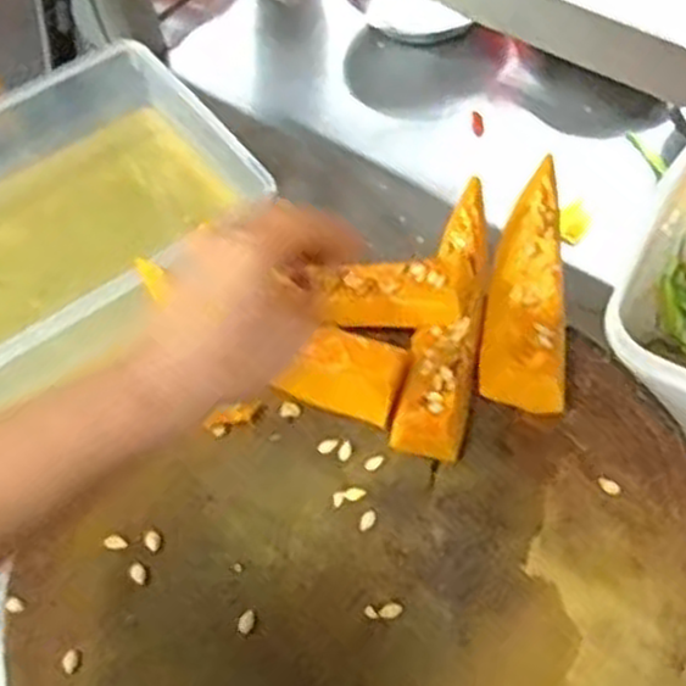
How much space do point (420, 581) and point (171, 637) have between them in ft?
0.46

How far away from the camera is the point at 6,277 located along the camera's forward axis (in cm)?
78.5

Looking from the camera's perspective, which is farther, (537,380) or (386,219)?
(386,219)

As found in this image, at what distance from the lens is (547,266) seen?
0.60 m

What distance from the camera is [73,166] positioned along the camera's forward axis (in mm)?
835

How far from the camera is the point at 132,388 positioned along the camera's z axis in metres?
0.40

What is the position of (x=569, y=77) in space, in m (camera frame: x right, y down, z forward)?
(0.216, -0.253, 0.885)

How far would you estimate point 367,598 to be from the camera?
518mm

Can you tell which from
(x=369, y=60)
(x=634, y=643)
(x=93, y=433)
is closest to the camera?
(x=93, y=433)

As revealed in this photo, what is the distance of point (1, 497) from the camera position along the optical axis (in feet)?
1.26

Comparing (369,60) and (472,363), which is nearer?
(472,363)

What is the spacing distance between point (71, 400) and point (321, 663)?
0.21m

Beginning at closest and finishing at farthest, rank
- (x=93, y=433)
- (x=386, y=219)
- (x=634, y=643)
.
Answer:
(x=93, y=433) < (x=634, y=643) < (x=386, y=219)

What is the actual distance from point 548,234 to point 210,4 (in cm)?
56.7

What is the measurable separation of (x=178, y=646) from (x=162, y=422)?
171mm

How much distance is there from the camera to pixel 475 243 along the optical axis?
1.960 ft

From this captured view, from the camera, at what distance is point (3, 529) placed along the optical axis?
0.39 metres

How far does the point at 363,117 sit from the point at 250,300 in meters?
0.66

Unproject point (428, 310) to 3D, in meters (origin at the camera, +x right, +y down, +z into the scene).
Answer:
(0.053, -0.020, 0.575)

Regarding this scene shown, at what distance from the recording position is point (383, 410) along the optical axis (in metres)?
0.56

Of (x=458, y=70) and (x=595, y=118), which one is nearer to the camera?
(x=595, y=118)

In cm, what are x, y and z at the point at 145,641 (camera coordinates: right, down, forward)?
(-10.9, 16.5, 52.0)

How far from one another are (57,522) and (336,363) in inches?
7.40
